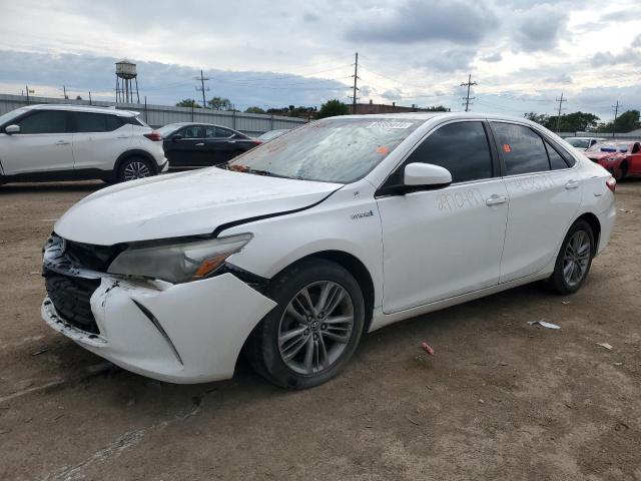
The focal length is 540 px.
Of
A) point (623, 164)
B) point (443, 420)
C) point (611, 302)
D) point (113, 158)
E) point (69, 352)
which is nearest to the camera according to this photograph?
point (443, 420)

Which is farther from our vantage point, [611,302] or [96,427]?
[611,302]

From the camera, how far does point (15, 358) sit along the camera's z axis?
3.41m

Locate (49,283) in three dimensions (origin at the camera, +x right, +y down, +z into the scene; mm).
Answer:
(-1544, 243, 3098)

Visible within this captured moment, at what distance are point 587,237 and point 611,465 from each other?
2.87 meters

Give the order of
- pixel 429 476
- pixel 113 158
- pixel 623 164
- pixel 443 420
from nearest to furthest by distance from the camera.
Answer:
pixel 429 476 < pixel 443 420 < pixel 113 158 < pixel 623 164

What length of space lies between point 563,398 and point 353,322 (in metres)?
1.30

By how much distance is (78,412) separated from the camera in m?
2.85

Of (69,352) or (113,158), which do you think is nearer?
(69,352)

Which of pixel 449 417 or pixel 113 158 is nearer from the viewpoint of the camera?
pixel 449 417

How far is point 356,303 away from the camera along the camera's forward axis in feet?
10.5

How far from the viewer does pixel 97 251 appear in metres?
2.78

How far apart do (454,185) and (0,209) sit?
7.84 m

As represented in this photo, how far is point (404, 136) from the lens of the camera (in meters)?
3.63

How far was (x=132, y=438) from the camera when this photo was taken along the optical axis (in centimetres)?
265

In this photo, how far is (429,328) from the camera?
4152 mm

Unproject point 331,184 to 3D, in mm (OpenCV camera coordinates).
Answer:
(63, -334, 3270)

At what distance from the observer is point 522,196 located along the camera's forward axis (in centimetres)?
418

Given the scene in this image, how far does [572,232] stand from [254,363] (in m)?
3.25

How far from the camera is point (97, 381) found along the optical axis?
3166 millimetres

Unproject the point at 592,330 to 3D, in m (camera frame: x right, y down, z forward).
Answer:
(2.12, 0.70, 4.24)

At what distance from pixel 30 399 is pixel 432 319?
2840mm

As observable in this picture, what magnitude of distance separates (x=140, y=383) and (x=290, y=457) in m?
1.13
